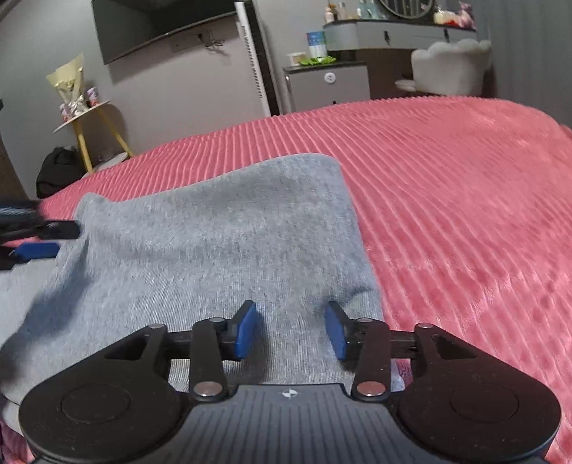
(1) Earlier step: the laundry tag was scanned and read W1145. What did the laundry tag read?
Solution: The laundry tag read W1145.
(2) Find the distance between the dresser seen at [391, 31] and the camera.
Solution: That's 113.8 centimeters.
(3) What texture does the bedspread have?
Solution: It has a ribbed texture of wavy raised lines.
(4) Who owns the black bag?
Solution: Can't tell from the photo.
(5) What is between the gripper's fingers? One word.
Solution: Cloth
